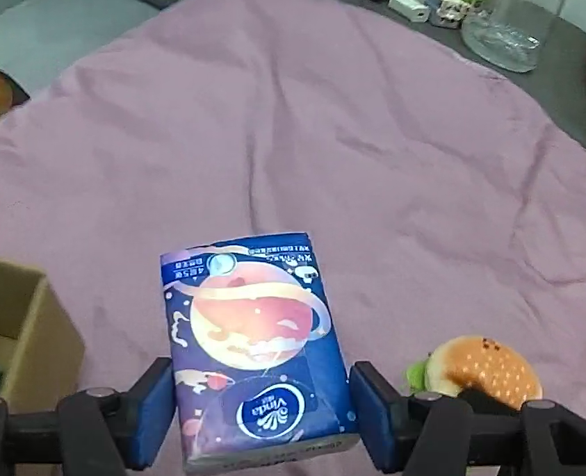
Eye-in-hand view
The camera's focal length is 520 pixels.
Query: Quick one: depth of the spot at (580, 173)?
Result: Roughly 45.5 cm.
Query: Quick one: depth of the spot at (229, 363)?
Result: Roughly 13.8 cm.
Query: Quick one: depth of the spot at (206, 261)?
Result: Roughly 15.8 cm.
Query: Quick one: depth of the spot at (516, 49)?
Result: Roughly 62.2 cm.
